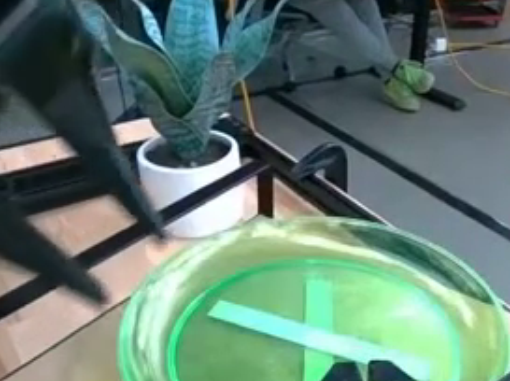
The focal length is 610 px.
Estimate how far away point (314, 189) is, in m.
0.65
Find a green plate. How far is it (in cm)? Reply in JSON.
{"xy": [297, 294], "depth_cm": 28.0}
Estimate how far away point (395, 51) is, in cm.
349.7
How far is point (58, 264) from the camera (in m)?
0.20
